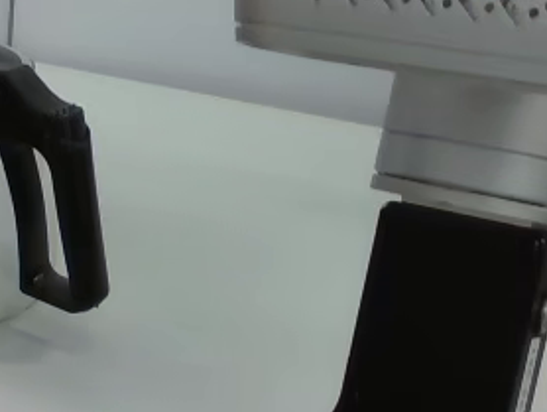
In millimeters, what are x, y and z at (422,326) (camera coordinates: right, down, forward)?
(34, 28, 285)

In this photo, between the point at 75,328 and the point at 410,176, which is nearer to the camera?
the point at 410,176

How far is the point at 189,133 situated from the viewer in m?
0.82

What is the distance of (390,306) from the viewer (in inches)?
11.32

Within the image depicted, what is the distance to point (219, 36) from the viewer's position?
900 mm

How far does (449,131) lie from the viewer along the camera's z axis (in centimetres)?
28.0

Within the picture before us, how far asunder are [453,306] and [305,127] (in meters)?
0.59

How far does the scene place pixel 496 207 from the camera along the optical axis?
0.911 ft

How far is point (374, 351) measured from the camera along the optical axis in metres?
0.29

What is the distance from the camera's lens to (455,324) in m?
0.28

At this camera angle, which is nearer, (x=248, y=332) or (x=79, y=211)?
(x=79, y=211)

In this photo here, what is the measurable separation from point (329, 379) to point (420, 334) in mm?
265

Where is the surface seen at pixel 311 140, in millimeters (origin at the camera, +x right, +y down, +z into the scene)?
(27, -45, 845)

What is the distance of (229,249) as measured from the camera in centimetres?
65.8

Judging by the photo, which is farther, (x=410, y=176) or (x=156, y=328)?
(x=156, y=328)

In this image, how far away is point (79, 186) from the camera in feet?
1.64

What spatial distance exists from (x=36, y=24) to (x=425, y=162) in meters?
0.68

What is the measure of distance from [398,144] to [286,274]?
355 mm

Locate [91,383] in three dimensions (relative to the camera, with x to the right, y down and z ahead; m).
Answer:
(-0.078, 0.076, 0.510)

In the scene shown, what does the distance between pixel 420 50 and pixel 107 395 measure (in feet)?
0.94

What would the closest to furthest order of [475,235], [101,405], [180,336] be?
[475,235] → [101,405] → [180,336]

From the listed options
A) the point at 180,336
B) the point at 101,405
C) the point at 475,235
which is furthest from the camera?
the point at 180,336

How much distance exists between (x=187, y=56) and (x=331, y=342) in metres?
0.39
